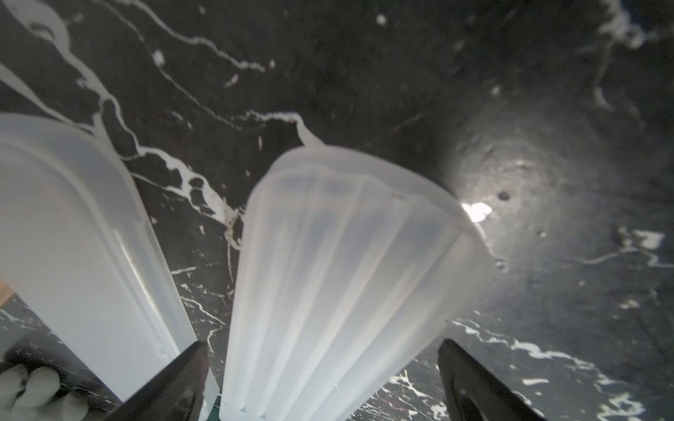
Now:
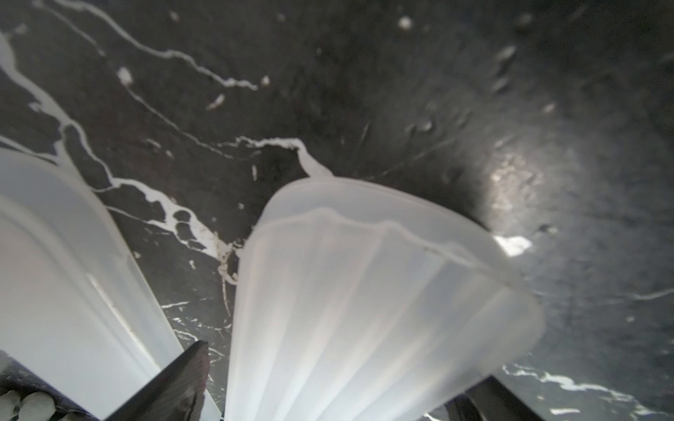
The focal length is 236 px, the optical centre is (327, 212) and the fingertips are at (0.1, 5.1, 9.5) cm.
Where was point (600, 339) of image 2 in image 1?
[558, 303]
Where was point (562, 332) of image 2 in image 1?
[525, 296]
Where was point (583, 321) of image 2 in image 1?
[542, 285]
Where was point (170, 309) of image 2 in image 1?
[178, 275]
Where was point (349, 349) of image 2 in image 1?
[336, 298]
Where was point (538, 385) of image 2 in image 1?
[509, 353]
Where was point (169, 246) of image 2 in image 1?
[183, 211]
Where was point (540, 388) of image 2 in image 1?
[511, 357]
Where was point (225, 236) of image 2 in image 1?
[232, 202]
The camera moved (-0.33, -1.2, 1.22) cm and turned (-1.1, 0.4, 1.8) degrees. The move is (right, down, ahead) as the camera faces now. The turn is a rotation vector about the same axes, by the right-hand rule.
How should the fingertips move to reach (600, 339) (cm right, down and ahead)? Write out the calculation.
In image 1: (558, 303)
Lens distortion: small
Without the rotation = (558, 303) rotated by (1.1, -0.4, -1.8) degrees = (556, 290)
Shift in y = 290 - 339 = -49 px
Pixels from centre = 290 - 212 = 78 px
Depth = (focal length · move down - pixels from centre · move ahead) / shift = (236 · (-1.2) - 78 · 1.22) / (-49) = (-283.2 - 95.16) / (-49) = -378.36 / (-49) = 7.7 cm
Right of the camera ≈ 9.0 cm
Down from the camera ≈ 3.8 cm
From the fingertips = (right, down, depth) - fingertips = (9.0, 3.8, 7.7) - (0.1, 5.1, 9.5) = (8.9, -1.3, -1.8) cm
If I closed now, would that point be between the fingertips? no
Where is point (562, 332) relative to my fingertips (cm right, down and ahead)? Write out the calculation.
In image 1: (525, 296)
Lens distortion: small
Without the rotation = (525, 296) rotated by (1.1, -0.4, -1.8) degrees = (523, 284)
Shift in y = 284 - 332 = -48 px
Pixels from centre = 284 - 212 = 72 px
Depth = (focal length · move down - pixels from centre · move ahead) / shift = (236 · (-1.2) - 72 · 1.22) / (-48) = (-283.2 - 87.84) / (-48) = -371.04 / (-48) = 7.7 cm
Right of the camera ≈ 7.7 cm
Down from the camera ≈ 3.6 cm
From the fingertips = (right, down, depth) - fingertips = (7.7, 3.6, 7.7) - (0.1, 5.1, 9.5) = (7.6, -1.5, -1.8) cm
If I closed now, would that point be between the fingertips? no
